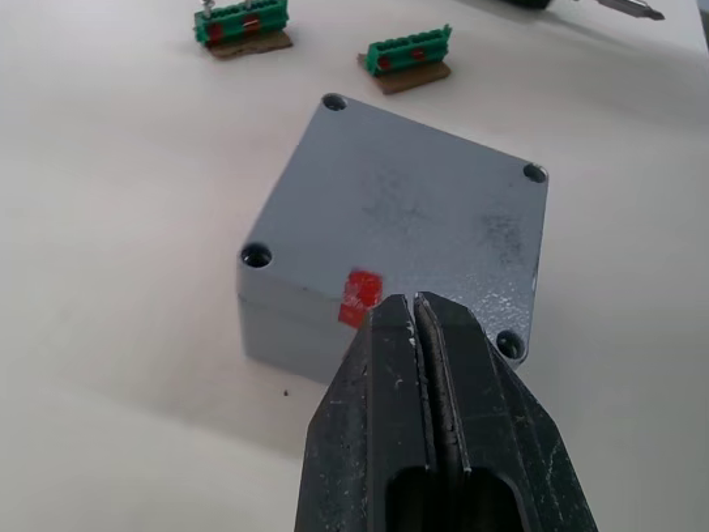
(1) Work out how far the surface at (355,290) is from the camera's viewpoint.
Solution: In this image, the depth of the surface at (355,290) is roughly 131 mm.
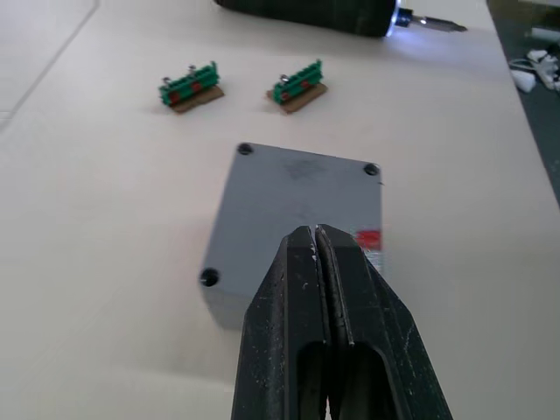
(2) Work out how far the lid located at (297,189) is from the camera's viewpoint.
Solution: In this image, the depth of the lid located at (297,189) is roughly 162 mm.
